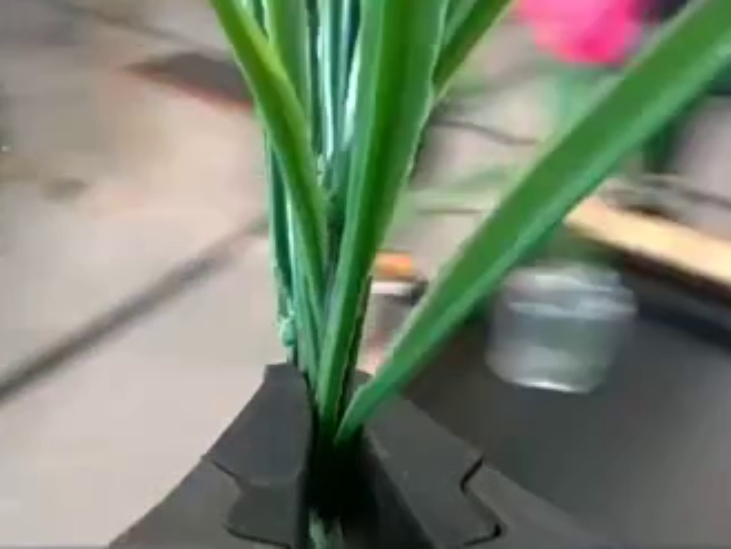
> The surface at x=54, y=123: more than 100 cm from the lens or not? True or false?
true
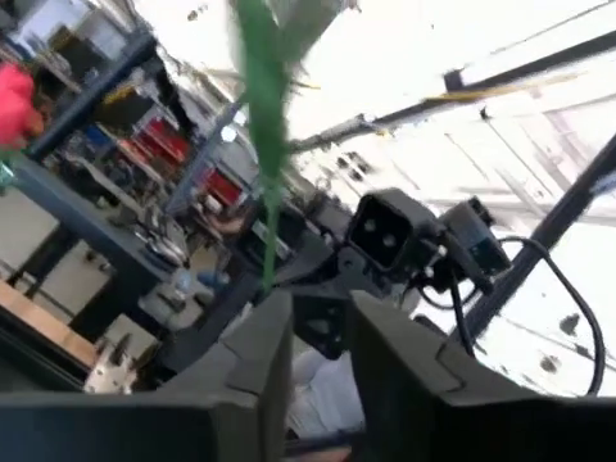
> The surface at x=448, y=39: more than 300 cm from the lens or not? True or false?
false
